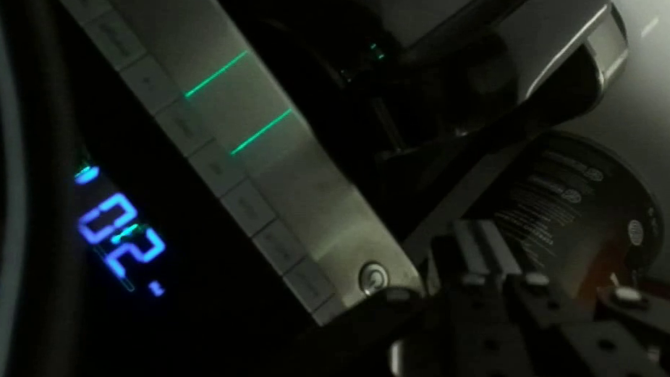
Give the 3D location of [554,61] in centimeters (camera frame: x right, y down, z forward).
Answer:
(8.8, -5.1, 20.8)

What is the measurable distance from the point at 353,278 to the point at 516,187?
0.649 feet

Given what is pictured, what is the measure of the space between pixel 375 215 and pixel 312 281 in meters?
0.039

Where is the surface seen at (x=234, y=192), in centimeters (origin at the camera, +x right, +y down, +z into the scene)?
(-3.3, 0.2, 17.6)

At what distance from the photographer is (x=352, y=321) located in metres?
0.111

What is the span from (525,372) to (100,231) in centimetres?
12.5

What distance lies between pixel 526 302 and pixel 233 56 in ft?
0.422

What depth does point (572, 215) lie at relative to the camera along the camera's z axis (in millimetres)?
333

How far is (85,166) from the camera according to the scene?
0.530ft

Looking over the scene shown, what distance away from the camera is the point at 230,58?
0.621ft

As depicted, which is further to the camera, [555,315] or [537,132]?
[537,132]

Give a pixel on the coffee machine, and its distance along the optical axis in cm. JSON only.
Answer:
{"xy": [317, 189], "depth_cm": 19.2}

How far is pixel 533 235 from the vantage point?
32.3cm

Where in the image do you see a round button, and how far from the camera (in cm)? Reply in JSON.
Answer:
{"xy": [373, 278], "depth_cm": 19.4}

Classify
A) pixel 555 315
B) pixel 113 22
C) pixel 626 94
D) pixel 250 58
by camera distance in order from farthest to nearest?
pixel 626 94, pixel 250 58, pixel 113 22, pixel 555 315

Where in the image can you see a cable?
(40,192)

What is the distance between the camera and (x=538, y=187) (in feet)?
1.136

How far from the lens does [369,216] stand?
20.1cm

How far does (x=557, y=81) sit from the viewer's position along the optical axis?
0.315 meters

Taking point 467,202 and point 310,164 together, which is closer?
point 310,164
